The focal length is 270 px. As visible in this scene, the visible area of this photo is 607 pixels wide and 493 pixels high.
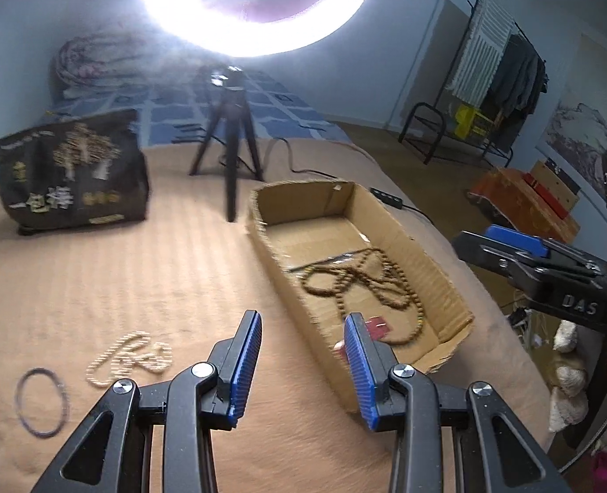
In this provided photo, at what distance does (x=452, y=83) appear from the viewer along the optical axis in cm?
138.0

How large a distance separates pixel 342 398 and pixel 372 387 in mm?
171

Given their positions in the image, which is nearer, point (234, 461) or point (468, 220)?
point (234, 461)

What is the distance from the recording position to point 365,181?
535 millimetres

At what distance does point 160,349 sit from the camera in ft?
0.69

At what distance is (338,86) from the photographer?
1.61m

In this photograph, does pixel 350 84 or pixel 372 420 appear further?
pixel 350 84

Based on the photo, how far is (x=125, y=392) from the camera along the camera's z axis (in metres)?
0.06

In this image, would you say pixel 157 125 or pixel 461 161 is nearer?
pixel 157 125

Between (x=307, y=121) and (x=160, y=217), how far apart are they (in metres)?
0.57

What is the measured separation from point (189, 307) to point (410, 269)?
0.26 meters

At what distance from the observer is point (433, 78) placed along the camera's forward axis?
174.3 cm

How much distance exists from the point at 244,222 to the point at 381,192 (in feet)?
0.88

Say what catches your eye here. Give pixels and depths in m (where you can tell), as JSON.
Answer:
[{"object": "long wooden bead necklace", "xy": [361, 281]}, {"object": "pearl necklace", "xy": [129, 357]}, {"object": "black tripod", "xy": [230, 149], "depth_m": 0.325}, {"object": "black snack bag", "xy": [72, 175]}, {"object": "thin dark bangle", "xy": [41, 407]}, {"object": "open cardboard box", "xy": [440, 267]}]

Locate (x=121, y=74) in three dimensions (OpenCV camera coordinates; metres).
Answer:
(-0.659, -0.634, 0.670)

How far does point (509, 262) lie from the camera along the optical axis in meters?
0.12

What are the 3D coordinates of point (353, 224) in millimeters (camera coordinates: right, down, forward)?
(75, -33, 398)

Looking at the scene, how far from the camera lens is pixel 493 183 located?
4.275 ft
